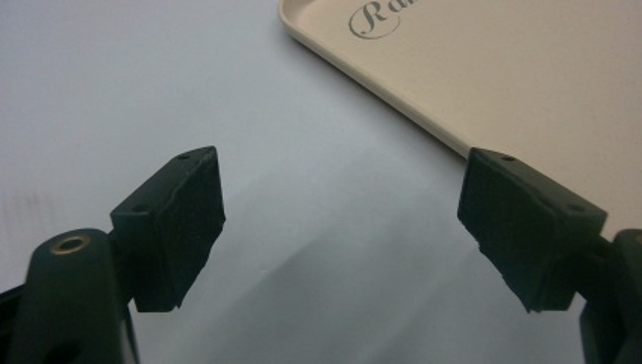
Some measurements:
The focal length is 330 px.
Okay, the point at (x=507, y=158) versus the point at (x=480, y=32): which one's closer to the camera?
The point at (x=507, y=158).
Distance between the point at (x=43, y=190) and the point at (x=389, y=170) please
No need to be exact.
About 16 cm.
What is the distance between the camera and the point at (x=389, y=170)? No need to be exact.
About 14 cm.
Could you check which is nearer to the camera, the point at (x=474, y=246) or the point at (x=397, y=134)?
The point at (x=474, y=246).
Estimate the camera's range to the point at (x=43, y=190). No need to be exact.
About 16 cm.
